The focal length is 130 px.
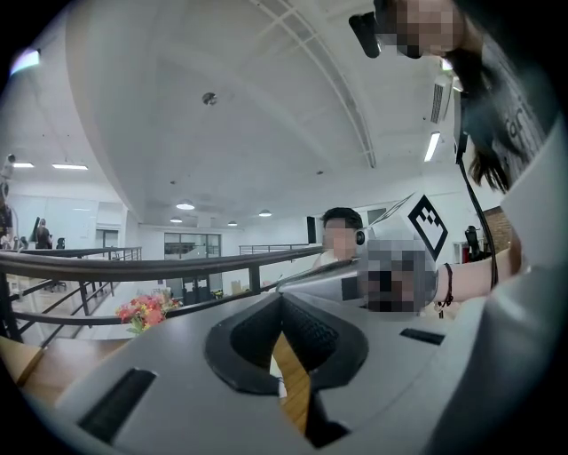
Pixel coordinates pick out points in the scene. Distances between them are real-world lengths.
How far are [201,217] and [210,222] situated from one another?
1.781 feet

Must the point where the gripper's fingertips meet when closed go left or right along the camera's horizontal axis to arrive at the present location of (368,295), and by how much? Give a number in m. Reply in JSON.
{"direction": "right", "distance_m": 0.066}

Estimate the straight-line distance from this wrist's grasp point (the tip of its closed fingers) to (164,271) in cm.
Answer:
58.5

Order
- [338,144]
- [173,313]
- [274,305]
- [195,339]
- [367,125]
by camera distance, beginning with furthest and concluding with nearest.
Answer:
[338,144] > [367,125] > [173,313] > [274,305] > [195,339]

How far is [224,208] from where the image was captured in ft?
18.538

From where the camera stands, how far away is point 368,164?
3602mm

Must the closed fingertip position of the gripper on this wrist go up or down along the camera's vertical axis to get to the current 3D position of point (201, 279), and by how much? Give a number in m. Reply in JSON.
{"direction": "down", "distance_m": 2.293}

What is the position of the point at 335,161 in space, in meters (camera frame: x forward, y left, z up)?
(3.506, -1.510, 1.912)

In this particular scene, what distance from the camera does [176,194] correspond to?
13.332 ft

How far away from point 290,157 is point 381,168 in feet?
10.094

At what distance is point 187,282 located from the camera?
491.4cm

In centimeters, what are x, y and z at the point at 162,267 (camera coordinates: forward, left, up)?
(41.8, 48.0, -15.9)

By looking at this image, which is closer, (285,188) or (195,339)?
(195,339)

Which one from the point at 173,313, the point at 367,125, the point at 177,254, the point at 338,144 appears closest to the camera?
the point at 173,313

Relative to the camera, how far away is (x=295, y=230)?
6162 millimetres

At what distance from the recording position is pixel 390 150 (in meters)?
2.888

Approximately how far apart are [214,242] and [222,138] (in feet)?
16.073

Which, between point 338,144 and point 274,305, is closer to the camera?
point 274,305

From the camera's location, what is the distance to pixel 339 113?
206.7 cm

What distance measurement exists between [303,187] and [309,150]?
170.6cm

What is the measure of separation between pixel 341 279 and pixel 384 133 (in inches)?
158.31

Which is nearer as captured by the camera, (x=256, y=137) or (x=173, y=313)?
(x=173, y=313)

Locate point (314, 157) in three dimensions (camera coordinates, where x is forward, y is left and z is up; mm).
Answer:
(3373, -869, 1904)

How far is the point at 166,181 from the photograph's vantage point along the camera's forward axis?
3.318m

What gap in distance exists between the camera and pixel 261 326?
7.8 centimetres

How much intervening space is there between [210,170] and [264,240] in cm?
390.1

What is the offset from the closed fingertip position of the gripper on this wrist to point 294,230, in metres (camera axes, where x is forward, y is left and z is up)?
(6.071, -0.520, -0.102)
